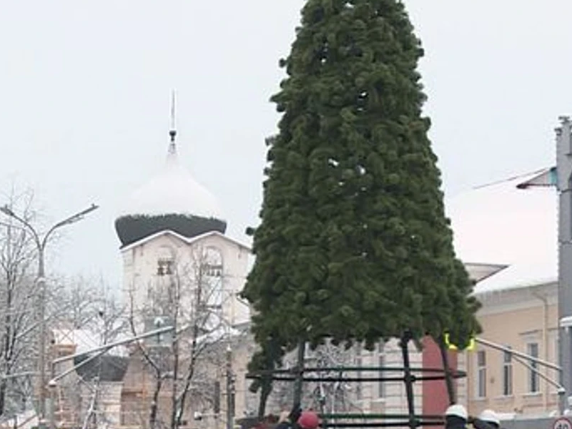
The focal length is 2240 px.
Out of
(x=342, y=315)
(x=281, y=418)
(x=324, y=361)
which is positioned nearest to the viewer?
(x=342, y=315)

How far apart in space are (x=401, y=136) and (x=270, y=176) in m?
1.32

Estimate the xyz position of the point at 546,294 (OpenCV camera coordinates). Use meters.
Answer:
(8.18, 2.52, 70.14)

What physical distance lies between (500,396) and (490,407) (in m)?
0.81

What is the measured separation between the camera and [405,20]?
21.3 meters

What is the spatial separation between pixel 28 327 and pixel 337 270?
42655mm

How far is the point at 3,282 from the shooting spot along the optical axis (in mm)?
64960

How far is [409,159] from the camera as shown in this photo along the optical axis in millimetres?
20686

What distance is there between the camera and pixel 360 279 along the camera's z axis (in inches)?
801

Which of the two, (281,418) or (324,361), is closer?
(281,418)

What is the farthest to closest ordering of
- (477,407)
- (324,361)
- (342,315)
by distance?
(477,407) > (324,361) > (342,315)

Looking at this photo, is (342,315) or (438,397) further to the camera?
(438,397)

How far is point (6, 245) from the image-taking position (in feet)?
213

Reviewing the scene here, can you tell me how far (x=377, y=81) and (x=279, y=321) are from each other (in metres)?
2.38

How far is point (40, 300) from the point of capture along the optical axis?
6113 centimetres

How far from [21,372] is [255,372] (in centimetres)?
4283

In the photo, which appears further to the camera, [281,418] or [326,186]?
[281,418]

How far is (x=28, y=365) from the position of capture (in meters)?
70.9

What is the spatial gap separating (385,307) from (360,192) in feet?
3.66

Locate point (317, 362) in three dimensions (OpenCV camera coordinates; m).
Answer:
(0.85, 4.05, 61.07)

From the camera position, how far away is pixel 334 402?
67.9 m

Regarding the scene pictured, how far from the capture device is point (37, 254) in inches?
2489

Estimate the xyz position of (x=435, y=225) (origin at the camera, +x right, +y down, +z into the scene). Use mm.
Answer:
(1388, 103, 20835)
